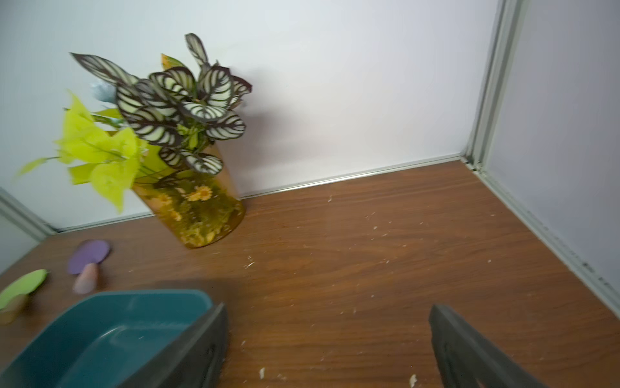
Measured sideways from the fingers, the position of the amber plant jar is 227 mm to the left.
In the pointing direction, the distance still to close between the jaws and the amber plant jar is 284 mm.
